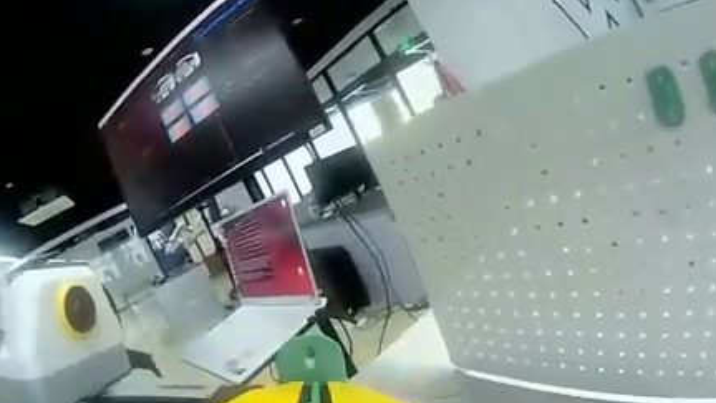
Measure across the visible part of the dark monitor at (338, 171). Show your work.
Physical size ≈ 37.1 cm
Edges: (333, 155), (347, 194)
Apparent size = √((347 - 333)² + (194 - 155)²) = 41 px
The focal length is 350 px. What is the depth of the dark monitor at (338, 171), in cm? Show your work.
Depth = focal length · physical size / apparent size = 350 · 37.1 / 41 = 316.7 cm
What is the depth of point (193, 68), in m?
0.657
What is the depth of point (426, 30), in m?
2.501
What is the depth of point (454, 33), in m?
2.341
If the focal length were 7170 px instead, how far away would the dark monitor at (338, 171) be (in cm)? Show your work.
Depth = focal length · physical size / apparent size = 7170 · 37.1 / 41 = 6488.0 cm
